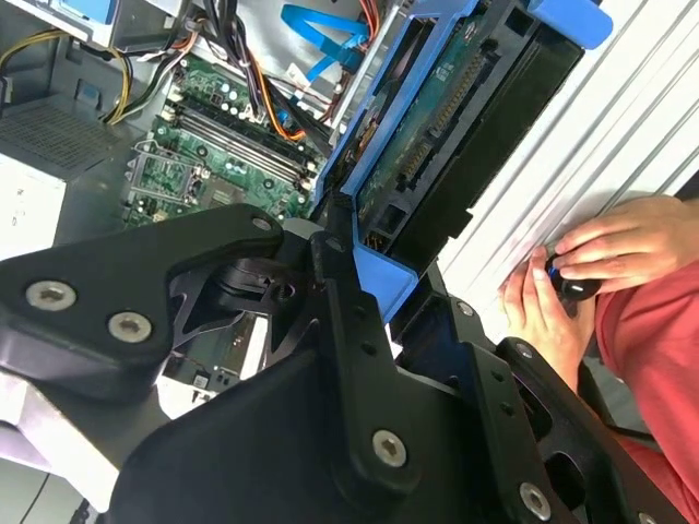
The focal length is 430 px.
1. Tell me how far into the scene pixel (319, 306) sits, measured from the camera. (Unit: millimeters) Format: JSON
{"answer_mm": 99}
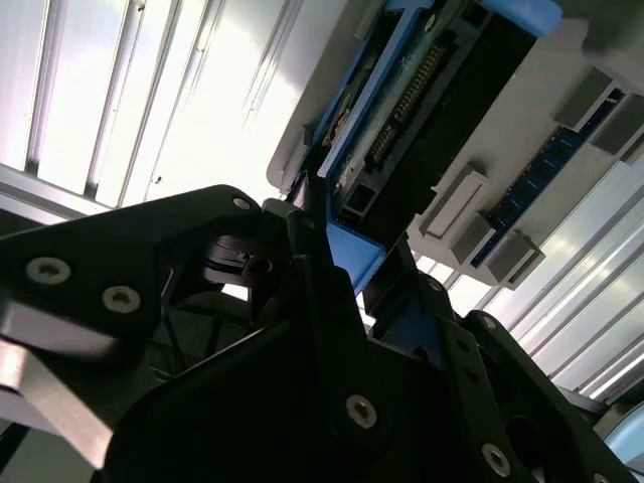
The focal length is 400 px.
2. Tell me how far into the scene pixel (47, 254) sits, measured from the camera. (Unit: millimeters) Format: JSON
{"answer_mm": 69}
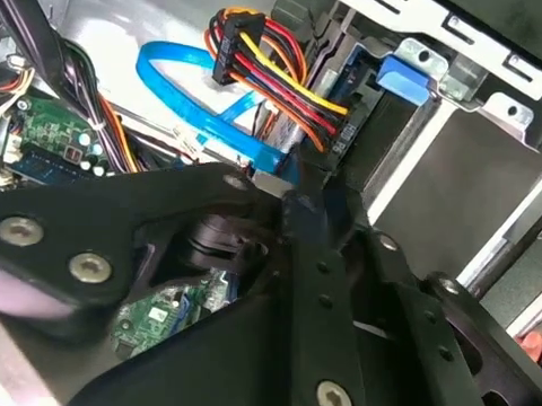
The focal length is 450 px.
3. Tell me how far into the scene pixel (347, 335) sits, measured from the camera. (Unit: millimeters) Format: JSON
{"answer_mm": 78}
